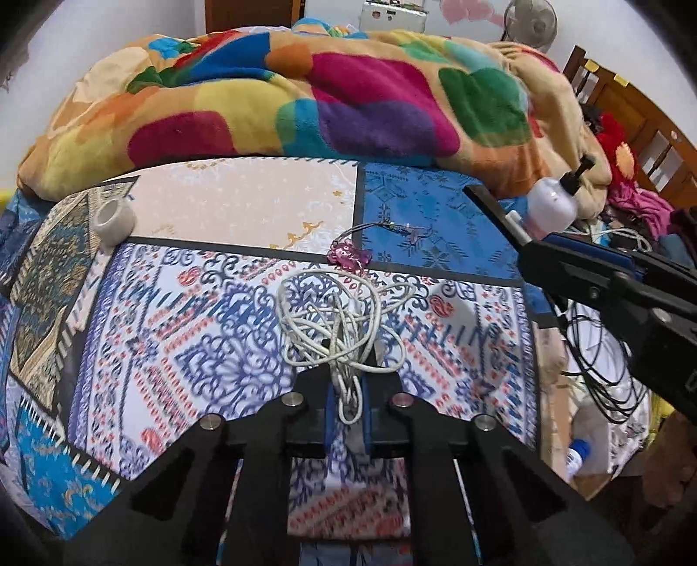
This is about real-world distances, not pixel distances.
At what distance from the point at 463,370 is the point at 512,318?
5.9 cm

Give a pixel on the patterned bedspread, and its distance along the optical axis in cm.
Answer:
(209, 331), 13.8 cm

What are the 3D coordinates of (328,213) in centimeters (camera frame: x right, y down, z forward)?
(-1.5, -4.8, 18.8)

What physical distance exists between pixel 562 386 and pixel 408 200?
27.2cm

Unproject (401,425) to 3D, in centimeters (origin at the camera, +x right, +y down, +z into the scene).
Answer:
(1.5, 4.2, 6.9)

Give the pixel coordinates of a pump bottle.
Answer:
(556, 203)

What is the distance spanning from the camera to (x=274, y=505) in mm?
40

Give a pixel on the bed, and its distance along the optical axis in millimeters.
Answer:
(244, 218), 178 millimeters

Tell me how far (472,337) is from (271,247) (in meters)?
0.143

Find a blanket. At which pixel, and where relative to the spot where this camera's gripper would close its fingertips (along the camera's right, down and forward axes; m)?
(331, 96), offset (-0.018, -0.234, 0.107)

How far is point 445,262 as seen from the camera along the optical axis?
0.180m

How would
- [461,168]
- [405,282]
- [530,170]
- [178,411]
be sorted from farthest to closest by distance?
[530,170] → [461,168] → [405,282] → [178,411]

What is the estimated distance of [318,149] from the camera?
0.254m

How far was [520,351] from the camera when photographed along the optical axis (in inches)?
6.01

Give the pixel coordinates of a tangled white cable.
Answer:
(340, 325)

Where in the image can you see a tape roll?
(114, 220)

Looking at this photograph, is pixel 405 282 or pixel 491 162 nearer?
pixel 405 282

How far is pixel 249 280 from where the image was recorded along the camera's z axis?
156mm

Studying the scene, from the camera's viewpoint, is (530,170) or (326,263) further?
(530,170)

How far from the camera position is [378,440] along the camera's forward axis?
0.065 meters

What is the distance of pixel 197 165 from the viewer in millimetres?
201

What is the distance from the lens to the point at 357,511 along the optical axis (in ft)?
0.330

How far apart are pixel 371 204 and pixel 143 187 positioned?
0.212 metres
